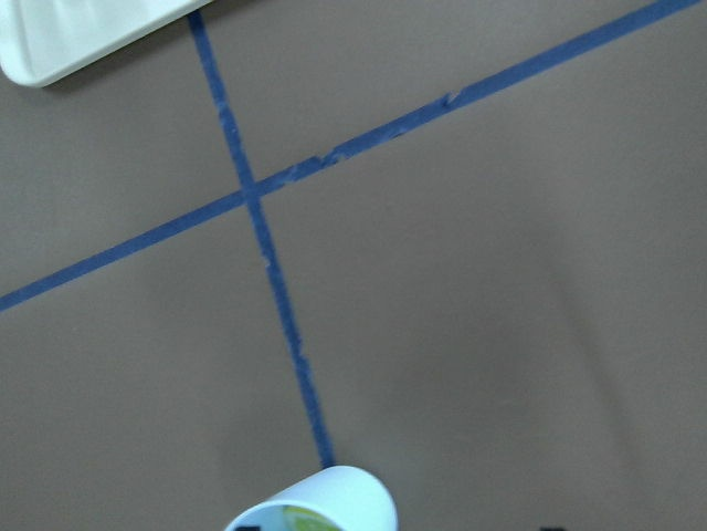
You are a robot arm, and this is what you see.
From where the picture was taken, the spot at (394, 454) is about 28.4 centimetres away.
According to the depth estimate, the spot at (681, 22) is 26.1 centimetres from the camera.
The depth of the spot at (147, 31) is 34.2 centimetres.
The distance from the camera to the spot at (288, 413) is 30.2 centimetres.
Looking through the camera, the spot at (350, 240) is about 29.9 centimetres away.
